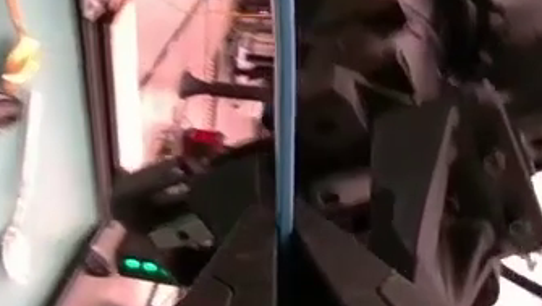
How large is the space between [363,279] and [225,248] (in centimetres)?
2.2

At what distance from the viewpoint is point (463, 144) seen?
15.9 centimetres

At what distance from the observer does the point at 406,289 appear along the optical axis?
73 mm

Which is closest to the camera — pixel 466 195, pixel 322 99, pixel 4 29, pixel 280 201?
pixel 280 201

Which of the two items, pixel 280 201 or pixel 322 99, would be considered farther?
pixel 322 99

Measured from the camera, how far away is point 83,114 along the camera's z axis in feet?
1.935

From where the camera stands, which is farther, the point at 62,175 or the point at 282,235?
the point at 62,175

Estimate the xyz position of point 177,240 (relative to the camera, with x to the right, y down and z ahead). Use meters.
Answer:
(-0.038, 0.035, 0.210)

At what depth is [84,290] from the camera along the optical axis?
628mm

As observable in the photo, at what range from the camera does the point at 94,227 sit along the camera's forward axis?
672 millimetres

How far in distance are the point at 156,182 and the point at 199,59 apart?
147.34 inches

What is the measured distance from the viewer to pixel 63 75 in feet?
1.717

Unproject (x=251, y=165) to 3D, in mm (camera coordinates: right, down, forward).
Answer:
(-8, 5, 198)

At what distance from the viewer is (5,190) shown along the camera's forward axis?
0.446 meters

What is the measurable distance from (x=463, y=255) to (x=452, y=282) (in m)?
0.012

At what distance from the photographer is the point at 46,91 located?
0.492 metres

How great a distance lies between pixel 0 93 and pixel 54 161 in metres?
0.133
